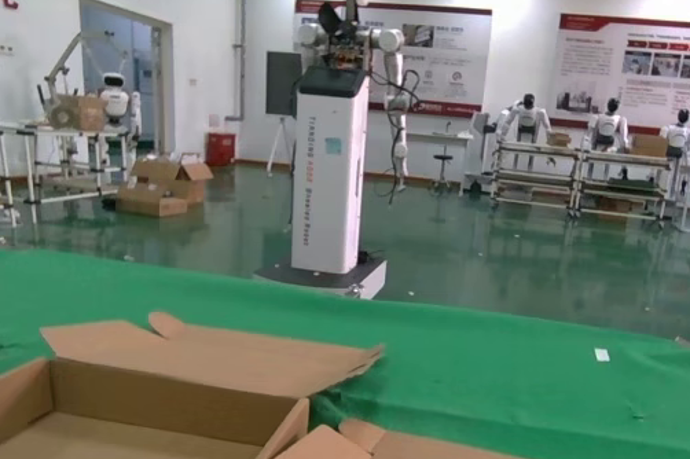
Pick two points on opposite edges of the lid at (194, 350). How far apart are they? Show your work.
Real size ≈ 30.9 cm
Edge pixels: (46, 328), (354, 375)
Size in pixels = √((354 - 46)² + (375 - 328)²) = 312 px
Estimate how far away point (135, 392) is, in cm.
46.8
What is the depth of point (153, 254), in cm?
362.0
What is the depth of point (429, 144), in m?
6.878
